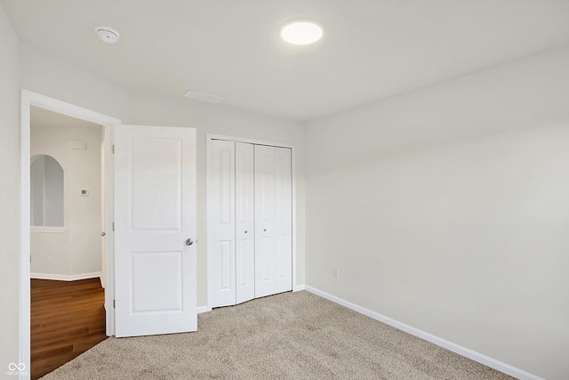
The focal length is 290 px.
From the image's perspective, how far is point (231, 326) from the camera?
3029 mm

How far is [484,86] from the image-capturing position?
2.40m

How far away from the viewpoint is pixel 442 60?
226 centimetres

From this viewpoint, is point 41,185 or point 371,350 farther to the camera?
point 41,185

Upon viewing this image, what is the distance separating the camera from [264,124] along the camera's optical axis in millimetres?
3885

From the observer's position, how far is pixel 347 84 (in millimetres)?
2771

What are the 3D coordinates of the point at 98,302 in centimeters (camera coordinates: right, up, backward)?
(-244, -147, -377)

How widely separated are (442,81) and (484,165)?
86 centimetres

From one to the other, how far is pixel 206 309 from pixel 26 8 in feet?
10.00

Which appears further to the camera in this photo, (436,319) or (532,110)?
(436,319)

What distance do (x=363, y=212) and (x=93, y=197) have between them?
4392mm

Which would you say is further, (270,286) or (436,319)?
(270,286)

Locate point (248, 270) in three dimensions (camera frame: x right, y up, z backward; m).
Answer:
(-0.47, -1.05, -3.77)

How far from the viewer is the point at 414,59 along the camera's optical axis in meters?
2.24

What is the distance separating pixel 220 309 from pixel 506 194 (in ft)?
10.2

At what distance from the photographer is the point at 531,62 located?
2.15m

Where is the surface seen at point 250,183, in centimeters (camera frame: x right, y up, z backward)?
(-45, 8, -379)

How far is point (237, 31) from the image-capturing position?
1.86 meters

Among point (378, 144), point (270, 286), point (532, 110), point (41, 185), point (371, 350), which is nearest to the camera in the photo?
point (532, 110)

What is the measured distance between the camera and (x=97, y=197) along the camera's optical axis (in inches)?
191

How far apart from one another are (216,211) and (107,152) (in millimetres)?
1299

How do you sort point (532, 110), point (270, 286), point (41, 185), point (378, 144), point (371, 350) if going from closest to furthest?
point (532, 110)
point (371, 350)
point (378, 144)
point (270, 286)
point (41, 185)

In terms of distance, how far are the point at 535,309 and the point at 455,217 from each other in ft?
2.77
